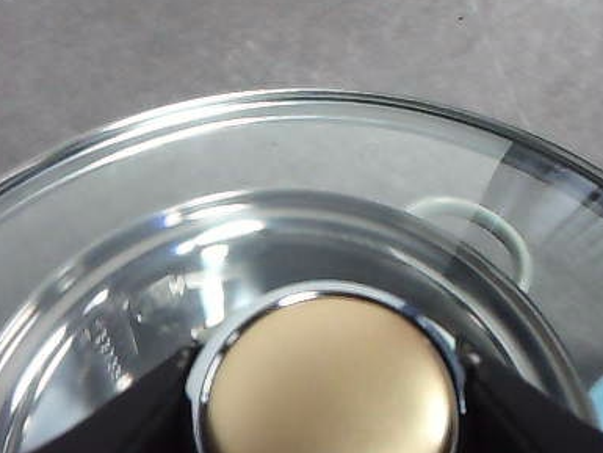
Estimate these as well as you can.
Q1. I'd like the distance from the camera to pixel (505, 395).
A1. 10.3 centimetres.

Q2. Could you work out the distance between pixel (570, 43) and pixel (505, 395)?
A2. 57.8 centimetres.

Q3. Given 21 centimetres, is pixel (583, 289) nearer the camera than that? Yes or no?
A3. No.

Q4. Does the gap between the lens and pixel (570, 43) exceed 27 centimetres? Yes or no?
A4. Yes.

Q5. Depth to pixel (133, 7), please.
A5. 63.1 centimetres.

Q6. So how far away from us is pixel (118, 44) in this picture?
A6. 59.9 centimetres.

